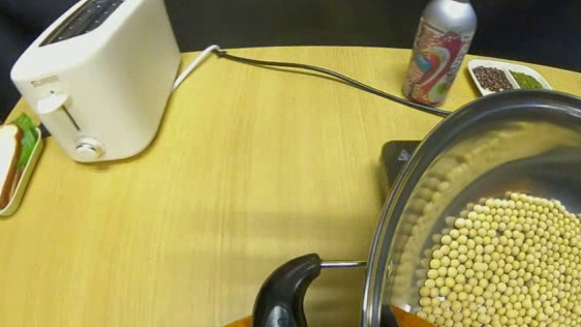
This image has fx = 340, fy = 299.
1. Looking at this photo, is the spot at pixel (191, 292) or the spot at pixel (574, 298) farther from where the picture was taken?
spot at pixel (191, 292)
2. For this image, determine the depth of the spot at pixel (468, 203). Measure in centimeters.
19.0
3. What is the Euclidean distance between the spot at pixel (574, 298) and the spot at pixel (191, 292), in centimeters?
27.6
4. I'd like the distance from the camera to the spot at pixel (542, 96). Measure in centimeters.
15.7
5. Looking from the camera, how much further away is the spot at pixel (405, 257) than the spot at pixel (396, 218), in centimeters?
2.8
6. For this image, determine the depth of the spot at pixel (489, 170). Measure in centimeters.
18.7
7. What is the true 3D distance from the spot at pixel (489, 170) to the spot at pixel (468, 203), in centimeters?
2.9
